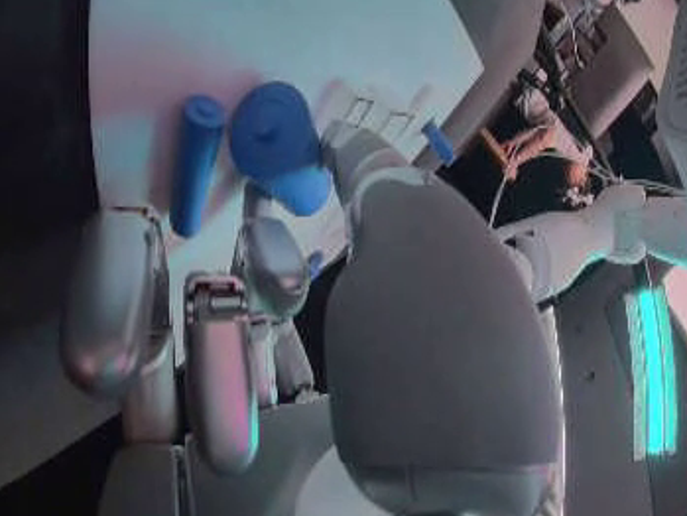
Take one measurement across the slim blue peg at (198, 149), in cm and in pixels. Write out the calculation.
Real size ≈ 4.8 cm
Edge pixels: (187, 238), (205, 97)
Size in the image = √((205 - 187)² + (238 - 97)²) = 142 px
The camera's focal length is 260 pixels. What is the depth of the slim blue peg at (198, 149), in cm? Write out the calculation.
Distance from the camera = focal length × real size / size in the image = 260 × 4.8 / 142 = 8.8 cm
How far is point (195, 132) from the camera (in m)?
0.075
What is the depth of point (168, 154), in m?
0.088
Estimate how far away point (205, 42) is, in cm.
6.9
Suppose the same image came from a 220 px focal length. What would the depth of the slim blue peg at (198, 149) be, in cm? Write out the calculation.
Distance from the camera = focal length × real size / size in the image = 220 × 4.8 / 142 = 7.4 cm
